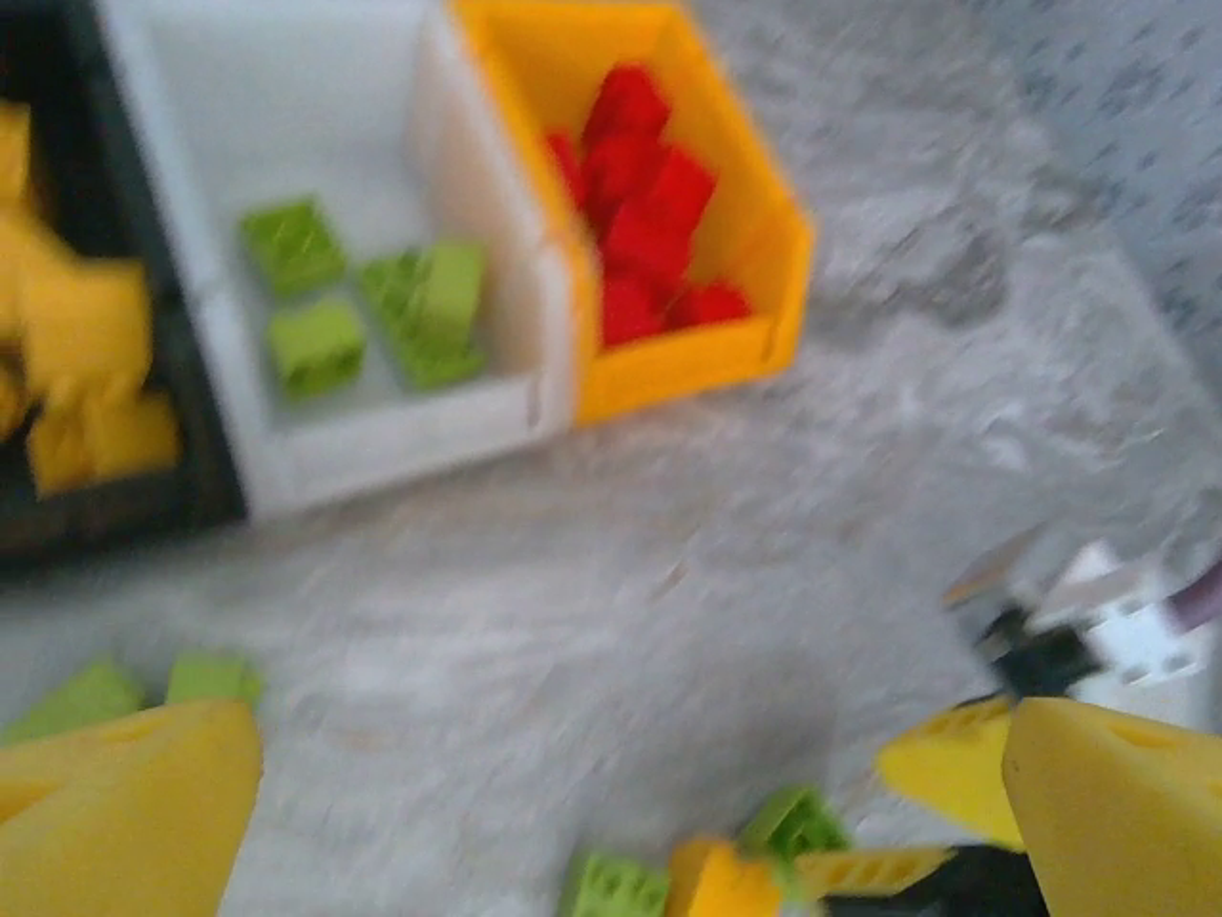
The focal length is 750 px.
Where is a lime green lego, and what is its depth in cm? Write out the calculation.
Position in the image: (294, 249)
Edges: (273, 208), (314, 290)
Size in pixels = √((314 - 273)² + (290 - 208)²) = 92 px
Physical size ≈ 3.6 cm
Distance = focal length × physical size / size in pixels = 750 × 3.6 / 92 = 29.3 cm
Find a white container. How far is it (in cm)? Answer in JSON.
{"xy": [350, 104], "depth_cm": 32.1}
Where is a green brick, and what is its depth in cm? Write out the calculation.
Position in the image: (316, 342)
Edges: (271, 359), (364, 337)
Size in pixels = √((364 - 271)² + (359 - 337)²) = 96 px
Physical size ≈ 3.4 cm
Distance = focal length × physical size / size in pixels = 750 × 3.4 / 96 = 26.6 cm
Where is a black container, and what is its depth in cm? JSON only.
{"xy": [52, 58], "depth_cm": 25.2}
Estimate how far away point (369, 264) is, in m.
0.317
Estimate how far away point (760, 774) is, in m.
0.311
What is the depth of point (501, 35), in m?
0.322
